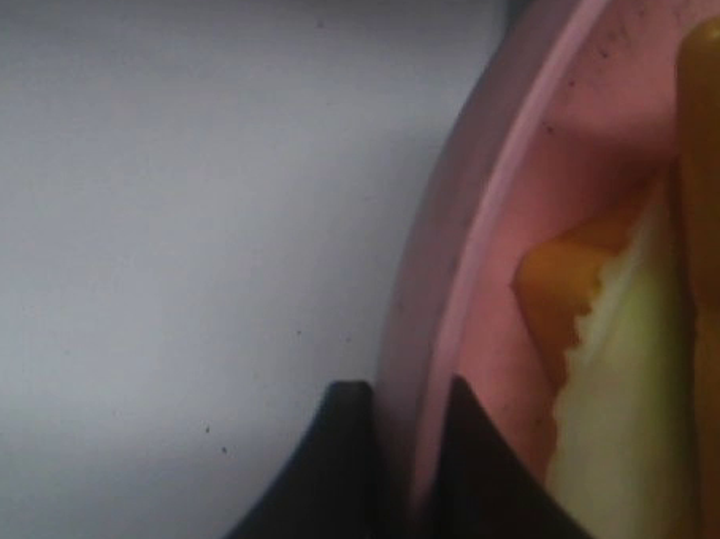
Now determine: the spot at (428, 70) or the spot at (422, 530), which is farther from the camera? spot at (428, 70)
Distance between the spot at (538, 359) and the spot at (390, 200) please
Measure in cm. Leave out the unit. 13.1
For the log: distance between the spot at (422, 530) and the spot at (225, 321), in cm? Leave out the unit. 14.4
